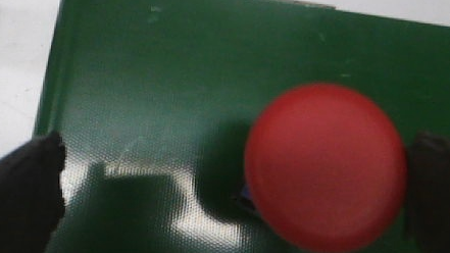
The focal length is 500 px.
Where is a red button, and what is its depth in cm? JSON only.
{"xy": [326, 166], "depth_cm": 11.4}
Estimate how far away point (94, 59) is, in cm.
19.1
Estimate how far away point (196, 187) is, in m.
0.186
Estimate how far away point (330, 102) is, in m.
0.119
